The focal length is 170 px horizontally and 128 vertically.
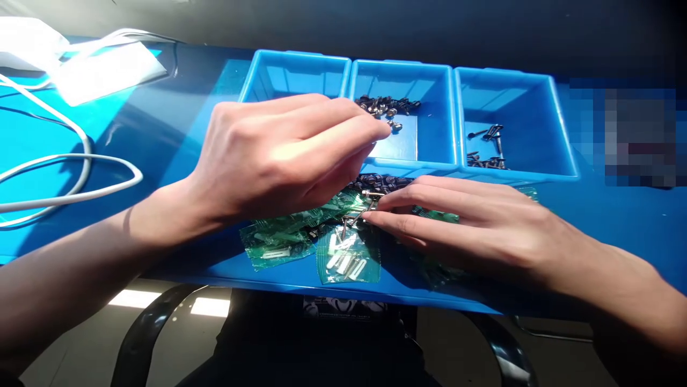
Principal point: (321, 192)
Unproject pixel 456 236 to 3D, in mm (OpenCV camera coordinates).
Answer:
(74, 32, 93)

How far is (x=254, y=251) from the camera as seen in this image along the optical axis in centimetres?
15.9

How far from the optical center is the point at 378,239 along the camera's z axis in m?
0.167

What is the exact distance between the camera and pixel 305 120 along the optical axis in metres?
0.073

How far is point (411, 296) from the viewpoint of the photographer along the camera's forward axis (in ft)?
0.512

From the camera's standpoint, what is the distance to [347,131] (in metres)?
0.073

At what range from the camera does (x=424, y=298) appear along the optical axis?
0.156m

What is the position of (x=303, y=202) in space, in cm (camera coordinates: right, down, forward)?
(-1.1, 0.9, 10.8)

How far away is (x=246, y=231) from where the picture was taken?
6.20 inches

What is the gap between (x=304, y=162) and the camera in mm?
66

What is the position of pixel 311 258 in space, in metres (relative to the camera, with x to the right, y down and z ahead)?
(-0.009, 0.084, 0.161)

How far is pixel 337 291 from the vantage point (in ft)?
0.507

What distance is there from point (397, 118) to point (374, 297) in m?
0.255
